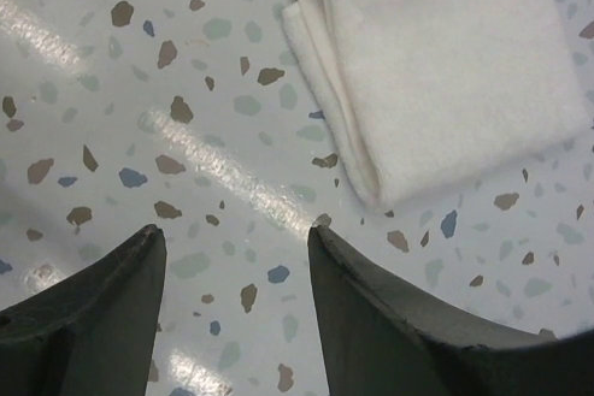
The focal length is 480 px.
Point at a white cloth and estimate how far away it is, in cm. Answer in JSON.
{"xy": [427, 37], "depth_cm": 33.1}
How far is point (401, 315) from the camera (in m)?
0.08
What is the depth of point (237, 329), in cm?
32.7
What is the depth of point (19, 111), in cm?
30.9
